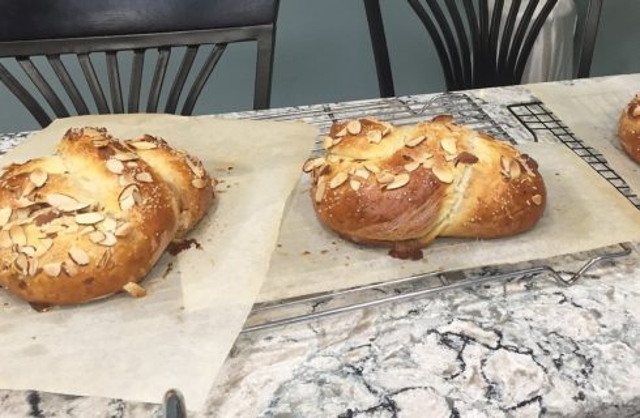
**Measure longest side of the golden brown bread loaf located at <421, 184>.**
0.25 m

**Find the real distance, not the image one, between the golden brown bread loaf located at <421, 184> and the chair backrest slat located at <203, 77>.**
0.54 m

